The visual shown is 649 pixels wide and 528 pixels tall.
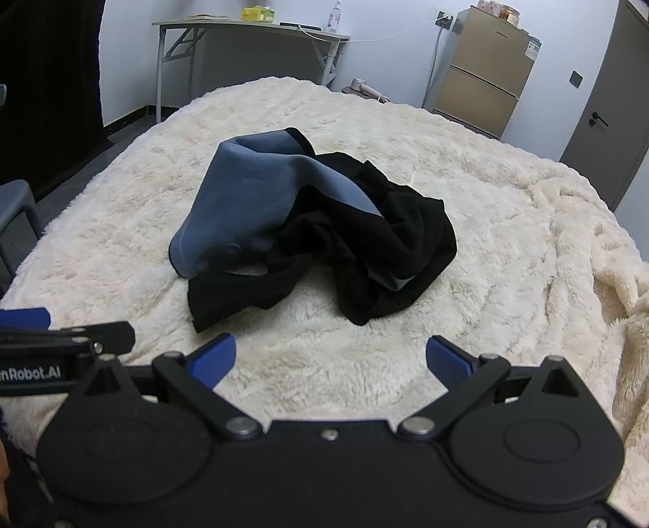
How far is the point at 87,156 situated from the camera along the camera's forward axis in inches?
46.42

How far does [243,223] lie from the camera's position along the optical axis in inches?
10.47

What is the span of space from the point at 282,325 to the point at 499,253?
342 mm

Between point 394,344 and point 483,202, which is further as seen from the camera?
point 483,202

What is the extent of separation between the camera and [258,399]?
215mm

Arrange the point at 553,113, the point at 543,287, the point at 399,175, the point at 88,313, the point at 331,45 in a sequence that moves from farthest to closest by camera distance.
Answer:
1. the point at 553,113
2. the point at 331,45
3. the point at 399,175
4. the point at 543,287
5. the point at 88,313

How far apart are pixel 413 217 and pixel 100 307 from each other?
0.320 m

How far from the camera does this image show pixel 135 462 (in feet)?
0.124

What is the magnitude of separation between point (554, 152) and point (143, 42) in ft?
8.962

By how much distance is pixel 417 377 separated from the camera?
0.819ft

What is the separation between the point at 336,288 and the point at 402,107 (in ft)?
2.660

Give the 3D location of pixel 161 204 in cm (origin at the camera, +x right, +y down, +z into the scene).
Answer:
(-21.5, -8.1, 33.6)

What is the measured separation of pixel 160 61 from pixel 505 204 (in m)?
1.665

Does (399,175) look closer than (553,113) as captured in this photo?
Yes

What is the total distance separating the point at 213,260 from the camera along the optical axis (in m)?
0.276

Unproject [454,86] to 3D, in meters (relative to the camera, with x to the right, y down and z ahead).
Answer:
(0.552, -0.801, 1.072)

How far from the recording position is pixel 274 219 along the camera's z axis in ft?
0.875

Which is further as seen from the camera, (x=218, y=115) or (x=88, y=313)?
(x=218, y=115)

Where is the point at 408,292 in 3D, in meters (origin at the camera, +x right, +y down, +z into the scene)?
(0.080, 0.025, 0.300)

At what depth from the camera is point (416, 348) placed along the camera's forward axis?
27.6 centimetres

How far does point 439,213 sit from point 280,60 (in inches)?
62.91

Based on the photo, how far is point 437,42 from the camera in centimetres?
120.9

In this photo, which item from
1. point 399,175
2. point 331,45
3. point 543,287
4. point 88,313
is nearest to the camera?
point 88,313
